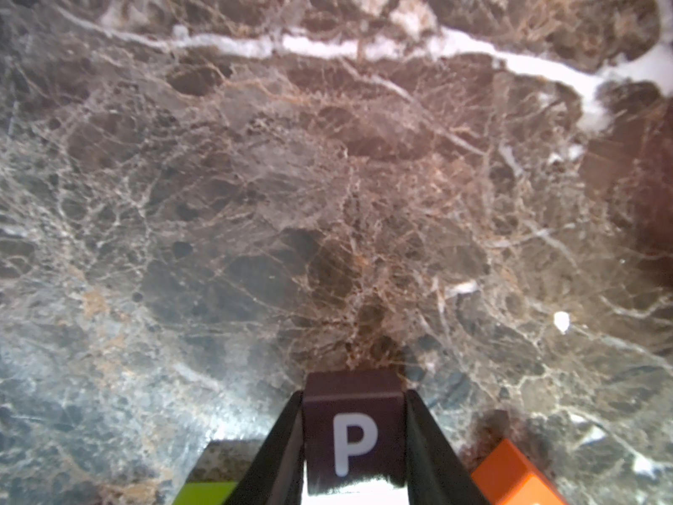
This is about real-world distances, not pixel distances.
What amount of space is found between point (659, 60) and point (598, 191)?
4.5 centimetres

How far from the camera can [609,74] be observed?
0.088m

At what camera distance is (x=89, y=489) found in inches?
4.11

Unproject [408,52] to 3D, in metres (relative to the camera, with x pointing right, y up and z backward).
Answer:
(0.024, 0.061, -0.089)

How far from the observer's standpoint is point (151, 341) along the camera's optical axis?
0.099 metres

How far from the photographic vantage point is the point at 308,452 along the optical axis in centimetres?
8.5

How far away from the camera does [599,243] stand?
9.3cm

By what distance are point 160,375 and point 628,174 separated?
0.172 metres

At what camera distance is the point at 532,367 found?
9.7cm

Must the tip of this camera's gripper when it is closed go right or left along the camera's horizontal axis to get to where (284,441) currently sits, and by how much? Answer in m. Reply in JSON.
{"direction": "left", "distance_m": 0.019}

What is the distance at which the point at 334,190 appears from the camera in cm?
9.4

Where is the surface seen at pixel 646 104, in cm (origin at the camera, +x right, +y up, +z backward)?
(10.5, 4.7, -8.8)

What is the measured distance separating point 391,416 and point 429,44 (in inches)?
4.30

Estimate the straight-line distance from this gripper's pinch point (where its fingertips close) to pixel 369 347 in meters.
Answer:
0.018

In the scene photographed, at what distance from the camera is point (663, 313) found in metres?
0.094

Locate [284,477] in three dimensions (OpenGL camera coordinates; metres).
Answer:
(-0.012, -0.049, -0.069)

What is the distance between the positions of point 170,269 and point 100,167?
0.037 metres

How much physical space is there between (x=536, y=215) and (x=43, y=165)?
16.2 cm

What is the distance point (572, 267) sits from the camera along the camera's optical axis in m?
0.094

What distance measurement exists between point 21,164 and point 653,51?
0.210 metres

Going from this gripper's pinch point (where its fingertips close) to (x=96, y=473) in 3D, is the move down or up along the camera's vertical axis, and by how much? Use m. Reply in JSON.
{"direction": "down", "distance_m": 0.023}

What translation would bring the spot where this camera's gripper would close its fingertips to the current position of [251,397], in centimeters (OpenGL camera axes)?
(-3.5, 0.2, -0.4)
